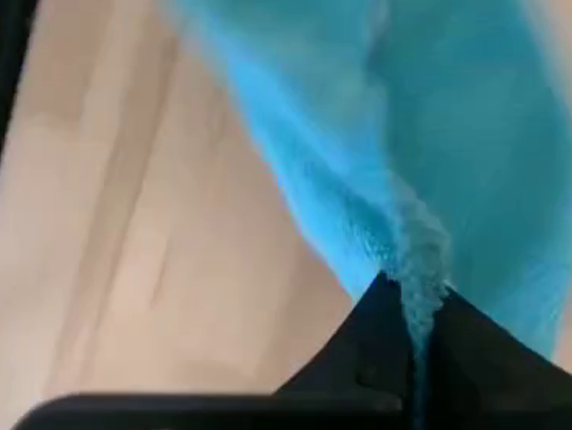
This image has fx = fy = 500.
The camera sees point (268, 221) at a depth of 0.25 m.
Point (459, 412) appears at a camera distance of 0.06 m.
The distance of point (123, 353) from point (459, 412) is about 0.25 m.
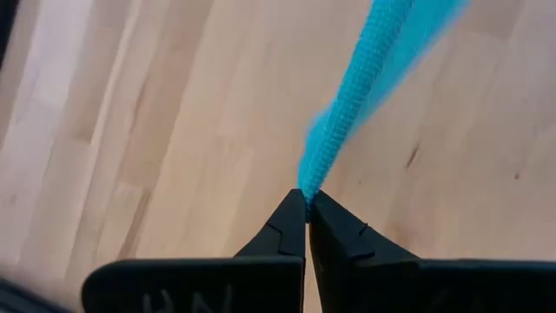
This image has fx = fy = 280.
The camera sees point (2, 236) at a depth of 0.34 m.
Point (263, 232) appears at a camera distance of 0.07 m.
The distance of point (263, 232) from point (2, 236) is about 0.43 m.
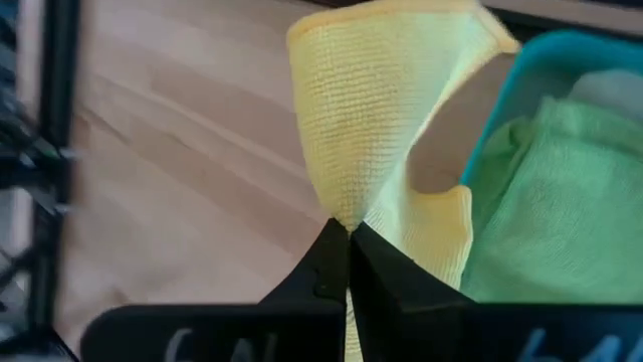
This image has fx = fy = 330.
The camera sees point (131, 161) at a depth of 0.48 m.
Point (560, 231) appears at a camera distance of 0.21 m.
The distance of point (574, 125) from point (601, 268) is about 0.09 m.
